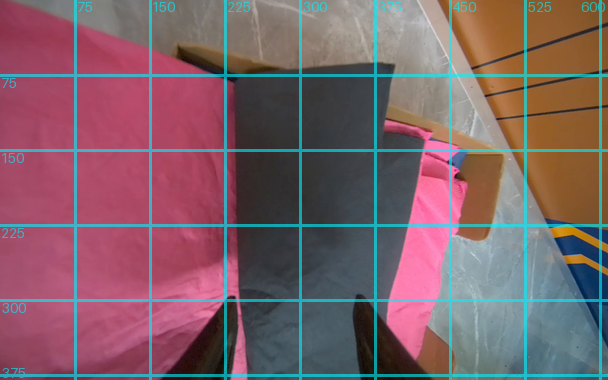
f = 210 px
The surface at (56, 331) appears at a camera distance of 71 millimetres.
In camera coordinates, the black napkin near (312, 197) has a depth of 104 millimetres.
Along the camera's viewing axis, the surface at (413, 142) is 127 millimetres out.
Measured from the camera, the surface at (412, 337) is 172 millimetres away.
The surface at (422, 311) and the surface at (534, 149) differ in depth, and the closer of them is the surface at (422, 311).
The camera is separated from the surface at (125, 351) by 85 millimetres.
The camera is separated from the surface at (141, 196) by 82 millimetres.
